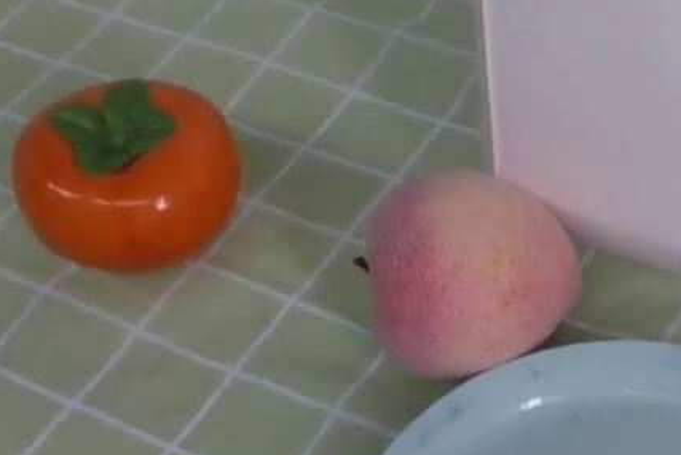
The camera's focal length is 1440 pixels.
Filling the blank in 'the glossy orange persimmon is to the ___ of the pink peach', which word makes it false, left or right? right
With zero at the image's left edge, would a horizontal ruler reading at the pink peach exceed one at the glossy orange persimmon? yes
